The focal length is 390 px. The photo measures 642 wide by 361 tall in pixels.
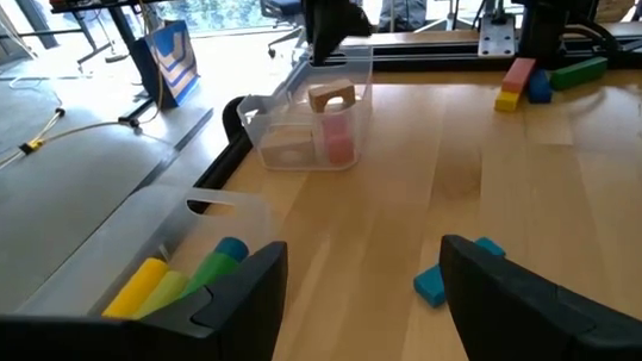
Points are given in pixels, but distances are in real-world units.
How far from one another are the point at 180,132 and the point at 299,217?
2205mm

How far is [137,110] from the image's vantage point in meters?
2.662

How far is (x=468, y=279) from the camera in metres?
0.087

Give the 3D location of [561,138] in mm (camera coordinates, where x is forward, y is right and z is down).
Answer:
(437, 271, -47)

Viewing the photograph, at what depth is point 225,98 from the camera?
8.868 ft

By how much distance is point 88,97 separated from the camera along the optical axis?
3.063m

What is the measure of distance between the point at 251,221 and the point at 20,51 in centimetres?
488.9

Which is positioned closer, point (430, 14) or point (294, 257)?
point (294, 257)

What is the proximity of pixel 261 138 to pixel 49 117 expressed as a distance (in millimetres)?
3186

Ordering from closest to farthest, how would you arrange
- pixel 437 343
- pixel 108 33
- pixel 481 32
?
pixel 437 343 < pixel 481 32 < pixel 108 33

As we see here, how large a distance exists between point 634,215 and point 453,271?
0.344m

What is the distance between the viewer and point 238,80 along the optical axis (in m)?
2.909

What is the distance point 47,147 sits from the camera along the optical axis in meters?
2.520

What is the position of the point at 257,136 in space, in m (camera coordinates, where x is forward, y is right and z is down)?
(0.449, -0.074, -0.051)

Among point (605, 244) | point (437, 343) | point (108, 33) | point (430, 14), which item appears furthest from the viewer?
point (108, 33)

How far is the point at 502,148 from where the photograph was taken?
0.440m

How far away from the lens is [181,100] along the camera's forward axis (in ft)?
9.052

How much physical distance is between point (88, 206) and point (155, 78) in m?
1.095

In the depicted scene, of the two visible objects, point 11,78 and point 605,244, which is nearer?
point 605,244

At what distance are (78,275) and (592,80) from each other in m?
0.637

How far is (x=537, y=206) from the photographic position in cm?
36.5

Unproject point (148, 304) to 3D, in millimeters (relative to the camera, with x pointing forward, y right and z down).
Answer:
(303, -138, 99)

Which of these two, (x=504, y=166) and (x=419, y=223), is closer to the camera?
(x=419, y=223)
